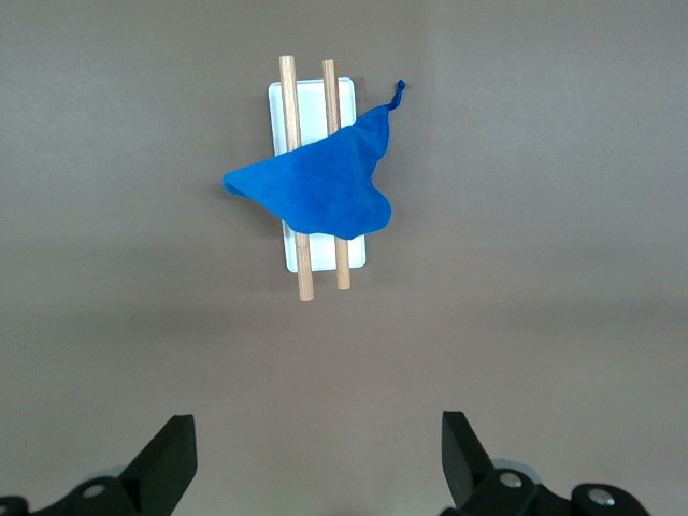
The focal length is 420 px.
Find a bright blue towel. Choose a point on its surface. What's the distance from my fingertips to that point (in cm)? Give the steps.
Where the fingertips would meet: pixel (321, 420), depth ≈ 16.4 cm
Bright blue towel: pixel (316, 187), depth ≈ 40.8 cm
Ahead = object depth - fingertip depth = 40.8 - 16.4 = 24.4 cm
Right of the fingertips ≈ -2.0 cm
Down from the fingertips ≈ -13.6 cm
Distance = √(ahead² + right² + down²) = √(24.4² + (-2.0)² + (-13.6)²) = 28.0 cm
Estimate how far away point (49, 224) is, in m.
0.536
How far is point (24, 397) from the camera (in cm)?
58.3
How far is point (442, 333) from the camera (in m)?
0.593
